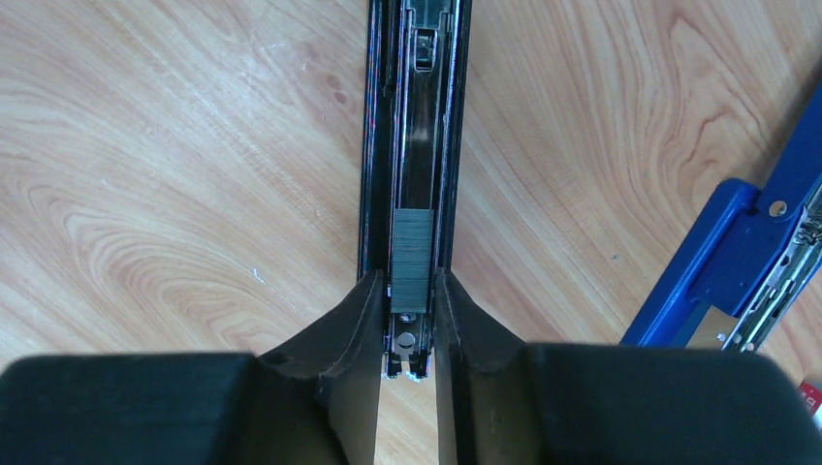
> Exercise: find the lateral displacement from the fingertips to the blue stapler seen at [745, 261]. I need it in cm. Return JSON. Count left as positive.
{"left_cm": -13.2}
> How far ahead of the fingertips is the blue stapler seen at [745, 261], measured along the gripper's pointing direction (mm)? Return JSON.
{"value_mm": 8}
